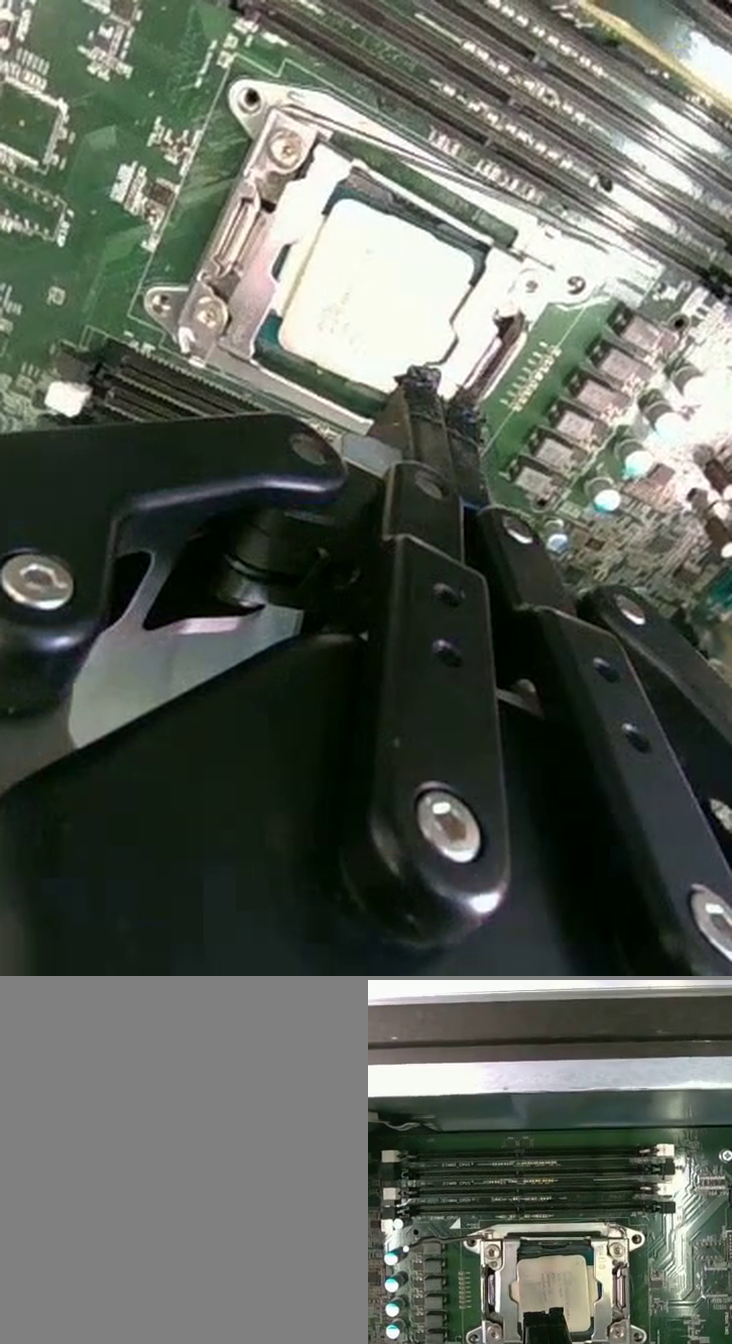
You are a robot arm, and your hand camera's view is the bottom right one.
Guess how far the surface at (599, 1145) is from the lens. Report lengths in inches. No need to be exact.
9 in

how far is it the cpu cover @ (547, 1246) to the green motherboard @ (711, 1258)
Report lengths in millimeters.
94 mm

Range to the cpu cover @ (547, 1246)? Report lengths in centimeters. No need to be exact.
22 cm

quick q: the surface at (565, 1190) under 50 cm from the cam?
yes

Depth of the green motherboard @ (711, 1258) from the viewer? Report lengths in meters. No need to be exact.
0.23 m

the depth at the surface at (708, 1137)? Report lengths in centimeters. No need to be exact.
24 cm

